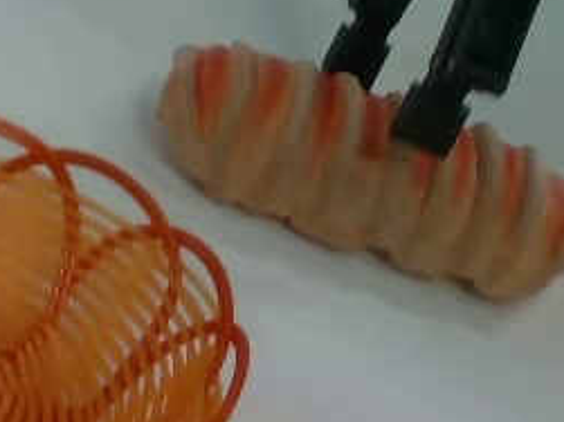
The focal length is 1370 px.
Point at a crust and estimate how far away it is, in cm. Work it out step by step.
Position in the image: (367, 171)
Edges: (341, 250), (397, 96)
Size in the image = √((397 − 341)² + (250 − 96)²) = 164 px
Actual size ≈ 5.0 cm
Distance from the camera = focal length × actual size ÷ size in the image = 1370 × 5.0 ÷ 164 = 41.8 cm
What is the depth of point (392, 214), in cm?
39.7
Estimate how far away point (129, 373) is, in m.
0.298
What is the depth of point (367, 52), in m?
0.446
